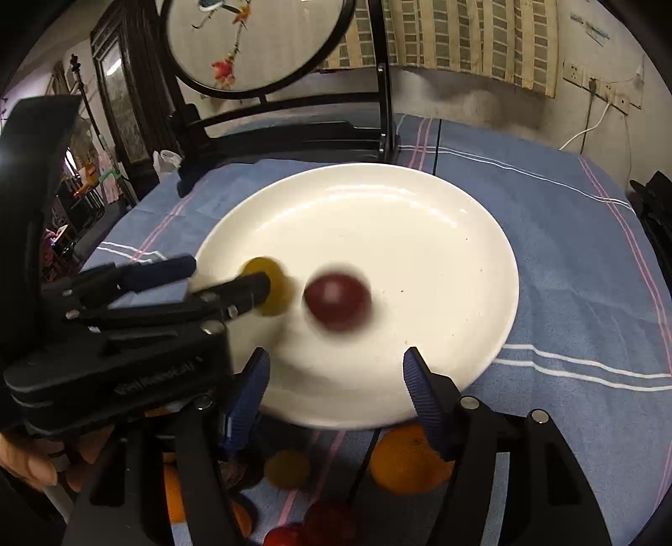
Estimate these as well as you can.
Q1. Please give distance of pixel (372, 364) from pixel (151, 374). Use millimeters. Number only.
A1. 124

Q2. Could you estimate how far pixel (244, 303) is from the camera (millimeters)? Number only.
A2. 117

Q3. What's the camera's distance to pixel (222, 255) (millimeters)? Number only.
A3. 216

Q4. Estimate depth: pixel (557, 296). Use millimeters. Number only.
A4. 161

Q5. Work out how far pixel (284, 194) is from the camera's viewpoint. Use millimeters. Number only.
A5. 259

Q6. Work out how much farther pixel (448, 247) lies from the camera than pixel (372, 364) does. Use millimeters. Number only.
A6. 48

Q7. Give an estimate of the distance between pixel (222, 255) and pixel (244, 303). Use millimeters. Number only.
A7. 122

